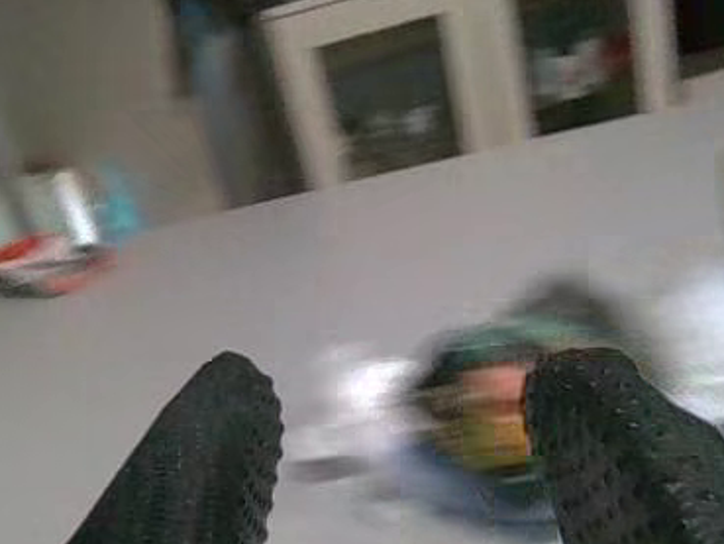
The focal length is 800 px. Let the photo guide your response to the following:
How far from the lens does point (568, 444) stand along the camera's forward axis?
0.298 feet

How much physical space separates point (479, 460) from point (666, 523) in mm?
152

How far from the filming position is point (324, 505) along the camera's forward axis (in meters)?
0.25

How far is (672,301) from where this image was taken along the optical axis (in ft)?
0.87

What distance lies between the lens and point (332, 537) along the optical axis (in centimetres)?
23.6

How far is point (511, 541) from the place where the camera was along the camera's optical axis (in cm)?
21.7

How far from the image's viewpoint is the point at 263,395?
96 mm

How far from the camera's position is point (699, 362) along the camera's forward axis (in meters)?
0.24

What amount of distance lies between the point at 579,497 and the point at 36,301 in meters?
0.57

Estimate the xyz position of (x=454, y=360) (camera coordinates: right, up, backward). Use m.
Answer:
(0.025, -0.025, -0.220)

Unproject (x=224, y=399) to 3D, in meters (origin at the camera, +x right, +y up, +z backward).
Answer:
(-0.015, -0.014, -0.084)

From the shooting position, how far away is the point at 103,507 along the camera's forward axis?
0.07 metres

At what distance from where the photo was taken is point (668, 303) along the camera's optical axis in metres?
0.27

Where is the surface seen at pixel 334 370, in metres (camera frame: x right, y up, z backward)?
(-0.010, -0.035, -0.277)
